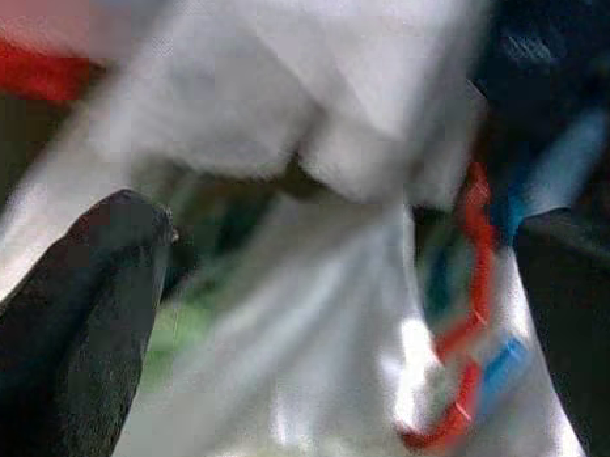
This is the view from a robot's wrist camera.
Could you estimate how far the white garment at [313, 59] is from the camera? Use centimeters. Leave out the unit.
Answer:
16.1
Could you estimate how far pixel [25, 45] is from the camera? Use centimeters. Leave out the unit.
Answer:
18.4
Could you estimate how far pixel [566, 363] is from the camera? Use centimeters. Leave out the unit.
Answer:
8.9
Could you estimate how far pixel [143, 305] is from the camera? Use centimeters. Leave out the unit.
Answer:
8.8
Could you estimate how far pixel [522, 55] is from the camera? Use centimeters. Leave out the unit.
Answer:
17.5
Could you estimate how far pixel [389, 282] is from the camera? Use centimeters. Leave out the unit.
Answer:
25.9
